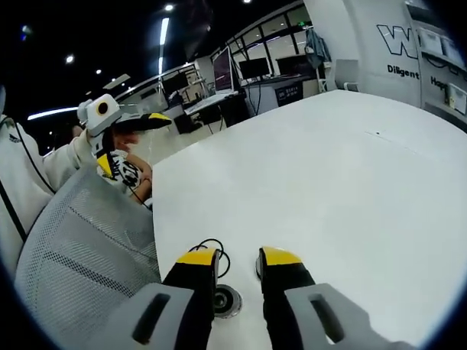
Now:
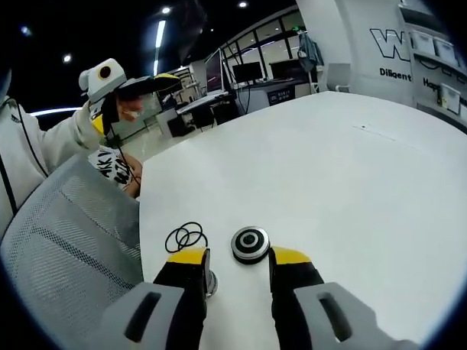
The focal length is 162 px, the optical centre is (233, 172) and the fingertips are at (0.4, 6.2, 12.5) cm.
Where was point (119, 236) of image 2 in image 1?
[134, 247]
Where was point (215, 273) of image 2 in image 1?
[239, 291]
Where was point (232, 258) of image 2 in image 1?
[254, 274]
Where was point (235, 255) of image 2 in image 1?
[257, 272]
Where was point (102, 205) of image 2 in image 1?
[114, 217]
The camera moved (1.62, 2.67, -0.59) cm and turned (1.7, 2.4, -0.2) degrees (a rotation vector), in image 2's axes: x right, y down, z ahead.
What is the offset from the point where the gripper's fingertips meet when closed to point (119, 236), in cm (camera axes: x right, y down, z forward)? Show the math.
Same point in image 1: (134, 247)
Lens distortion: too large to triangulate
Estimated depth ≈ 21.7 cm
Right of the camera ≈ -20.0 cm
Down from the camera ≈ 11.2 cm
From the fingertips = (right, down, depth) - fingertips = (-20.0, 11.2, 21.7) - (0.4, 6.2, 12.5) = (-20.4, 5.0, 9.2) cm
If I closed now, would that point be between the fingertips? no
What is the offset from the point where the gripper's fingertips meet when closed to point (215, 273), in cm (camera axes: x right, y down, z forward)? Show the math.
Same point in image 1: (239, 291)
Lens distortion: too large to triangulate
Estimated depth ≈ 15.4 cm
Right of the camera ≈ -1.9 cm
Down from the camera ≈ 11.1 cm
From the fingertips = (right, down, depth) - fingertips = (-1.9, 11.1, 15.4) - (0.4, 6.2, 12.5) = (-2.3, 4.9, 2.9) cm
If I closed now, would that point be between the fingertips? no
